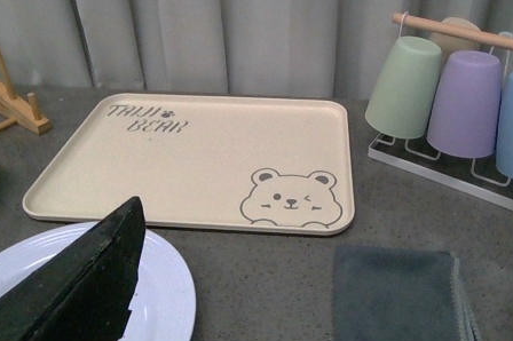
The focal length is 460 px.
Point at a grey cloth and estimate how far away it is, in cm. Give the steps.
Position in the image: (403, 317)
Edges: (333, 310), (470, 310)
Span in the image = 470 - 333 = 137 px
Actual span ≈ 12.0 cm
Distance from the camera = focal length · actual span / span in the image = 460 · 12.0 / 137 = 40.3 cm
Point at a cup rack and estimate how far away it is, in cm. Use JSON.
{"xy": [476, 177], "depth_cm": 55.9}
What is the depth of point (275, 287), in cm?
43.1
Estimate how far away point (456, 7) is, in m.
0.679
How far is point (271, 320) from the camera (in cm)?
40.0
